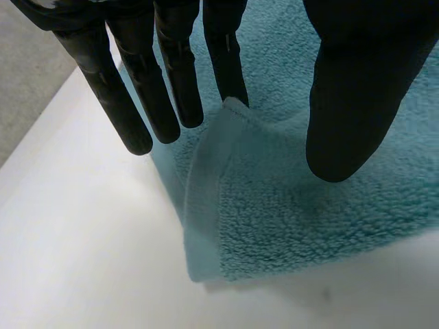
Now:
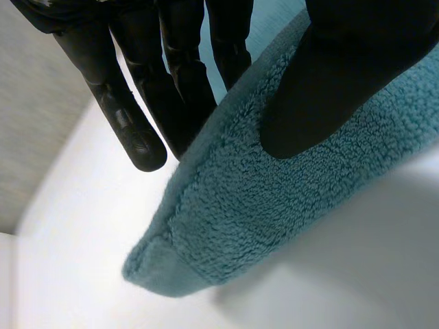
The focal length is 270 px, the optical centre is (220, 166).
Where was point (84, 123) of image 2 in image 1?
[32, 137]
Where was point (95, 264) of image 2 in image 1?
[37, 320]
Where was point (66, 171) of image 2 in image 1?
[4, 192]
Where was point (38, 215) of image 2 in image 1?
out of view
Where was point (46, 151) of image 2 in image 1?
out of view
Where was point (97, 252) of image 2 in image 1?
[42, 302]
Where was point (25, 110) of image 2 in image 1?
out of view
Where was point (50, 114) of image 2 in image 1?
out of view
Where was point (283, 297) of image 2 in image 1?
out of view
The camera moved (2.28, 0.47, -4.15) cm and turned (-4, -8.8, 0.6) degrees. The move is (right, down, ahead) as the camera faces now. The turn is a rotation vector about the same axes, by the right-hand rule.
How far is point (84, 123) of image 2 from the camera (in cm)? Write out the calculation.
Match in image 1: (32, 137)
Lens distortion: small
With the camera's turn undone = (32, 137) rotated by (4, 8.8, -0.6) degrees = (86, 123)
Disparity in x = 86 - 84 = 2 px, too small to triangulate
Estimated depth ≈ 56.4 cm
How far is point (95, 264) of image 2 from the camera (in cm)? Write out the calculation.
Match in image 1: (37, 320)
Lens distortion: small
With the camera's turn undone = (37, 320) rotated by (4, 8.8, -0.6) degrees = (98, 286)
Disparity in y = 286 - 264 = 22 px
Pixels from centre = 286 - 166 = 120 px
Depth = (focal length · move down - pixels from centre · move ahead) / disparity = (270 · 0.47 - 120 · (-4.15)) / 22 = (126.9 - (-498)) / 22 = 624.9 / 22 = 28.4 cm
